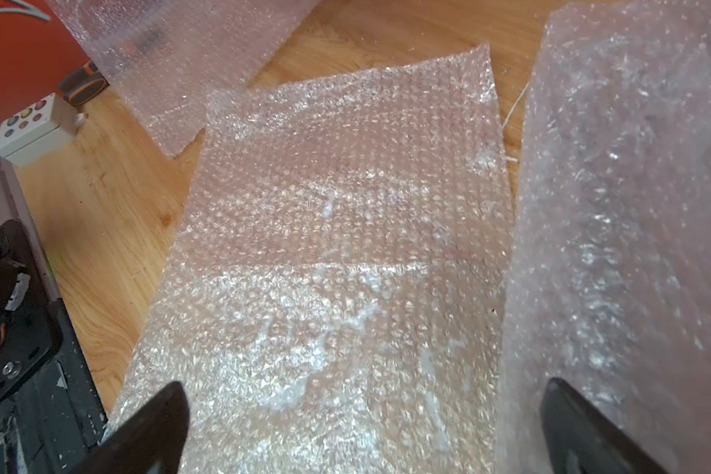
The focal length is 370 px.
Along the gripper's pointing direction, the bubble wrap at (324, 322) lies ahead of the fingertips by 5.7in.
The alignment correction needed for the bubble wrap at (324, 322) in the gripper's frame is 1.3in left and 4.7in down.
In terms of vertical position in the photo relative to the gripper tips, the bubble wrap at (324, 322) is further up.
